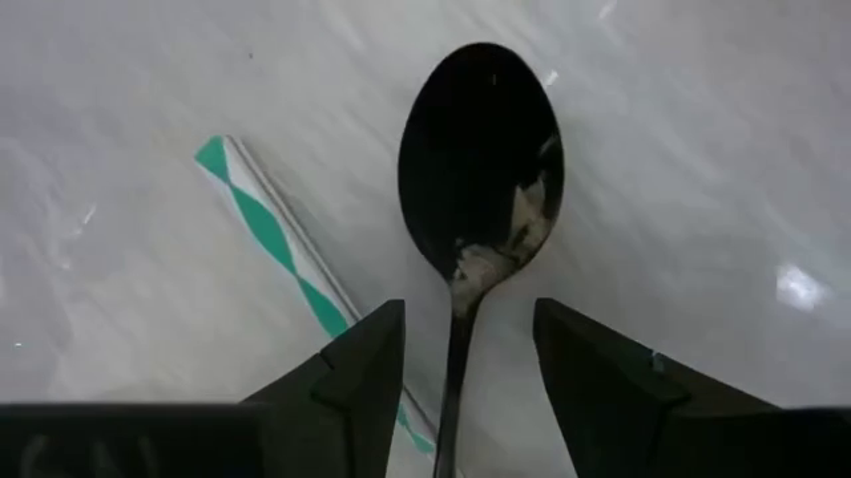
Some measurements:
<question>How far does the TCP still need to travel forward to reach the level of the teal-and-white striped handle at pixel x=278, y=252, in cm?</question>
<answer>Around 1.7 cm</answer>
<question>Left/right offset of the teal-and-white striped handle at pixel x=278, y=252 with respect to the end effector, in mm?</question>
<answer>Left by 53 mm</answer>
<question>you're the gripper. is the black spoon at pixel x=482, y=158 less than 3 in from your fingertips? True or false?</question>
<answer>True</answer>
